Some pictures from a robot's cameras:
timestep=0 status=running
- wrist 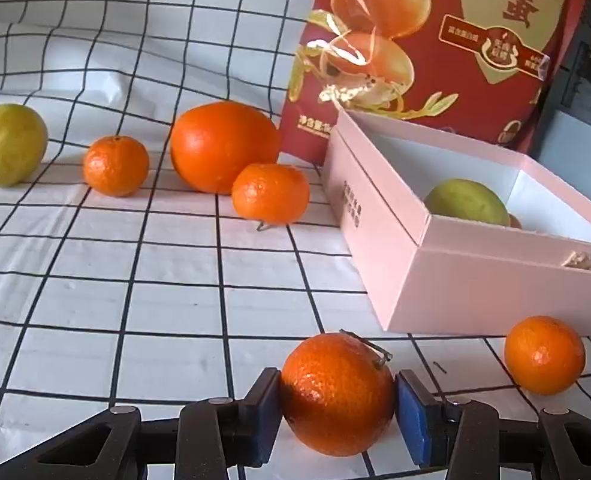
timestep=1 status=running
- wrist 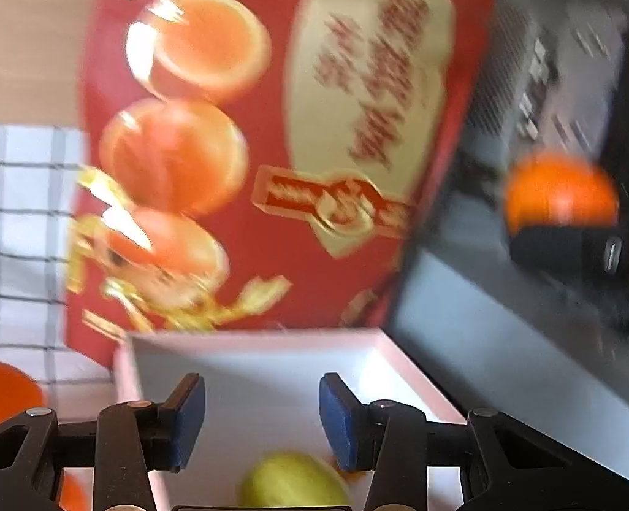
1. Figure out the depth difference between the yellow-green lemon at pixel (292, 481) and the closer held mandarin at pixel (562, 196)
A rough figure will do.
Close to 0.08 m.
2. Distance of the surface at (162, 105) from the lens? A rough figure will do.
Its depth is about 0.25 m.
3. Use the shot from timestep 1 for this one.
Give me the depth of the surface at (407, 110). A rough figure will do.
I'd say 0.30 m.
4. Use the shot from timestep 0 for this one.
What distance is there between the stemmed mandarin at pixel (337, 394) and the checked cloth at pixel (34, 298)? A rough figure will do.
It comes to 0.16 m.
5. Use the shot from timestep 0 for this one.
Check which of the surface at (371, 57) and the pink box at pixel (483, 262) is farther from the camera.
The surface at (371, 57) sits farther back.
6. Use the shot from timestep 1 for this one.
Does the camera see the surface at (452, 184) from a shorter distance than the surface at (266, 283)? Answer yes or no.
No.
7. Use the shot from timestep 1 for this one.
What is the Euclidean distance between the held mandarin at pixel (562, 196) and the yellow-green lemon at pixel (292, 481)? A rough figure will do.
Estimated: 0.17 m.
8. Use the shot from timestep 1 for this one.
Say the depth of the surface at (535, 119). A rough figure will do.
Maybe 0.32 m.
